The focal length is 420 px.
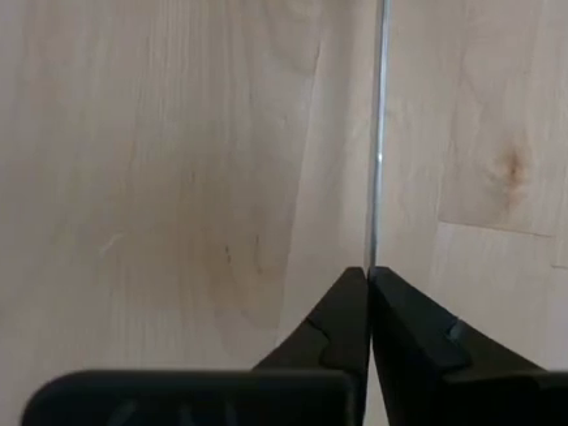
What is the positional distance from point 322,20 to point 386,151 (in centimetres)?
4.3

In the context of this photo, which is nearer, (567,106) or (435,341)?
(435,341)

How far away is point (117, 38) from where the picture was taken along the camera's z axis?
113 millimetres

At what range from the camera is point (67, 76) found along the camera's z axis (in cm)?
11.2

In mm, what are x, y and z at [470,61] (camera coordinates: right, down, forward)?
(60, -48, 128)

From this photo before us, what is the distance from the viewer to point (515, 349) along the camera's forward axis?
0.136 m

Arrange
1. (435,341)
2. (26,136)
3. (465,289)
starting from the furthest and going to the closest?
(465,289), (26,136), (435,341)

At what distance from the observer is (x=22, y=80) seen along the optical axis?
0.111m

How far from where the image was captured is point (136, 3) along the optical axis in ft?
0.372

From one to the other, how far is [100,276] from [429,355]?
0.293ft

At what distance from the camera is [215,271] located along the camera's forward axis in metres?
0.120

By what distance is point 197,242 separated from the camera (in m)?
0.119

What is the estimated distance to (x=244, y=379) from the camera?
0.115 ft

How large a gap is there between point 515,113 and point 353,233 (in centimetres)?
6.8

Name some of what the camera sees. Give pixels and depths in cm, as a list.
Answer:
- thin silvery blade (377, 130): 12.5 cm

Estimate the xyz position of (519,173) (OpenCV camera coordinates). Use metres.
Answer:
(0.078, -0.013, 0.133)

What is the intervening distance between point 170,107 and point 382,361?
0.275 feet

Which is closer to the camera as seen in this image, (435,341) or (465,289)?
(435,341)
